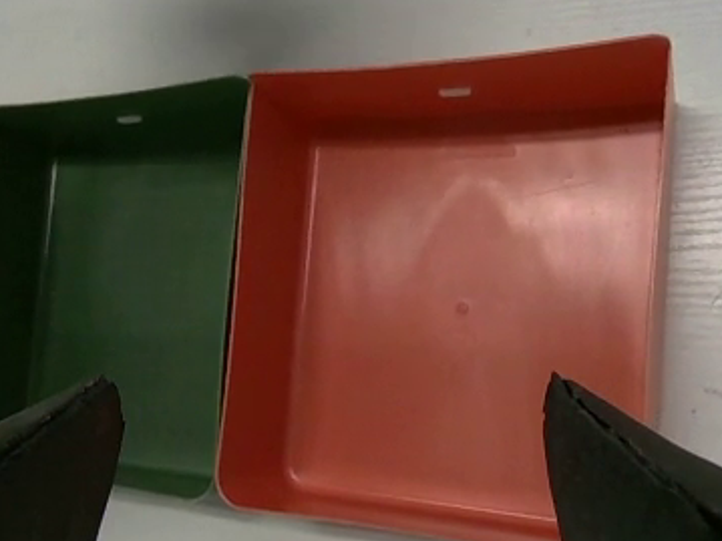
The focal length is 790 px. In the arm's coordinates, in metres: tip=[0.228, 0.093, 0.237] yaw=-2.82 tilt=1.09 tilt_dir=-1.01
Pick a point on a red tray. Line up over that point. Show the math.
Red tray: pixel (451, 222)
Going straight down, the gripper lands at: (560, 415)
Offset right in the picture ≈ -0.049 m
Offset up in the picture ≈ 0.093 m
Picture right, in the arm's axes = (cos(yaw), sin(yaw)) = (cos(-2.82), sin(-2.82)) = (-0.949, -0.316)
Picture up, in the arm's axes = (-sin(yaw), cos(yaw)) = (0.316, -0.949)
Move = offset right · picture right + offset up · picture up = -0.049 · (-0.949, -0.316) + 0.093 · (0.316, -0.949) = (0.076, -0.073) m
Goal = tip + move = (0.228, 0.093) + (0.076, -0.073) = (0.304, 0.020) m
Length of the move = √(0.076² + (-0.073)²) = 0.105 m
Lined up before moving (within 0.02 m)? 0.105 ≥ 0.02, so no
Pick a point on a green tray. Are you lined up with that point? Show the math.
Green tray: pixel (103, 202)
Going straight down, the gripper lands at: (560, 415)
Offset right in the picture ≈ -0.267 m
Offset up in the picture ≈ 0.127 m
Picture right, in the arm's axes = (cos(yaw), sin(yaw)) = (cos(-2.82), sin(-2.82)) = (-0.949, -0.316)
Picture up, in the arm's axes = (-sin(yaw), cos(yaw)) = (0.316, -0.949)
Move = offset right · picture right + offset up · picture up = -0.267 · (-0.949, -0.316) + 0.127 · (0.316, -0.949) = (0.294, -0.036) m
Goal = tip + move = (0.228, 0.093) + (0.294, -0.036) = (0.522, 0.057) m
Length of the move = √(0.294² + (-0.036)²) = 0.296 m
Lined up (within 0.02 m)? 0.296 ≥ 0.02, so no
